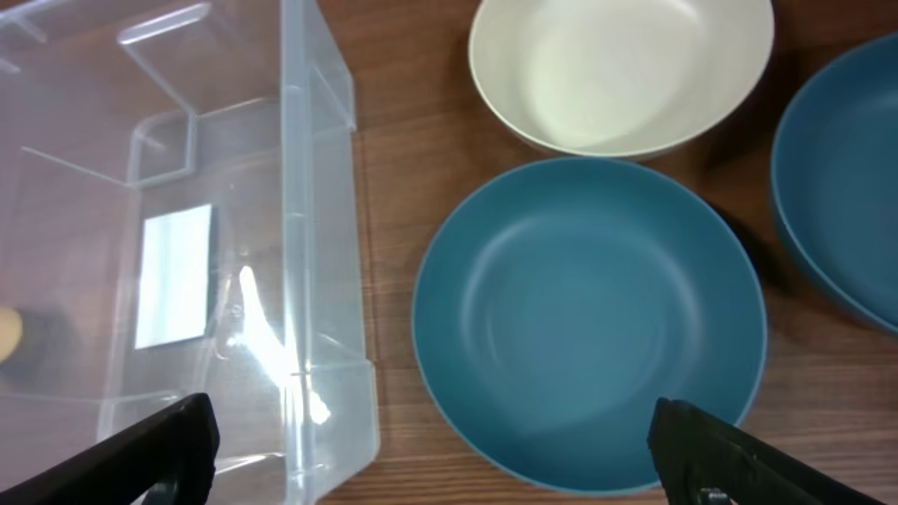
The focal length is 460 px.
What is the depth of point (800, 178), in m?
0.297
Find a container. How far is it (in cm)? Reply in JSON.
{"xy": [178, 112], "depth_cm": 44.5}
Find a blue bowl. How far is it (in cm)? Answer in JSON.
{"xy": [587, 314], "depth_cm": 31.1}
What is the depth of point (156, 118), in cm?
45.2
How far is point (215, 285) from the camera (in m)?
0.388
